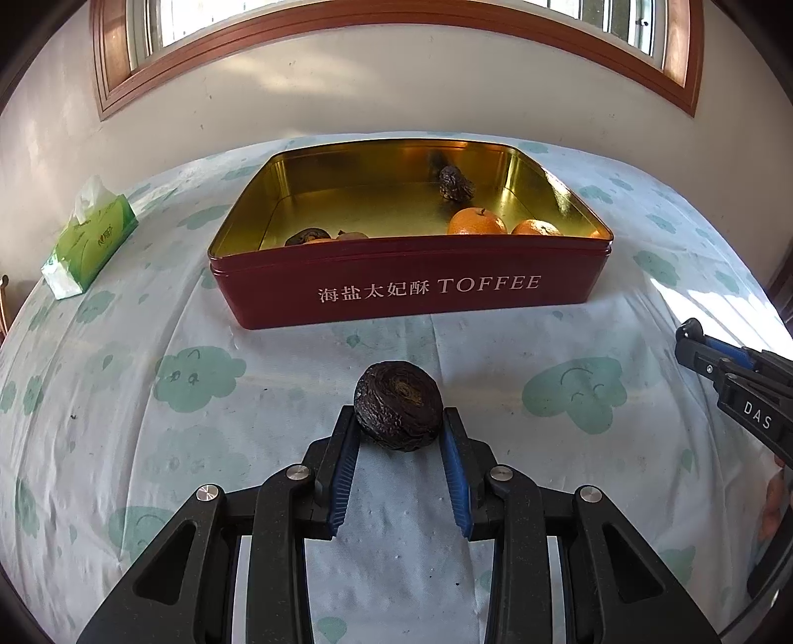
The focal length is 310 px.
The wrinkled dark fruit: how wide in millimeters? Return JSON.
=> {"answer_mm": 33}
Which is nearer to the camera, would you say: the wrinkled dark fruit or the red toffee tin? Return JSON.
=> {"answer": "wrinkled dark fruit"}
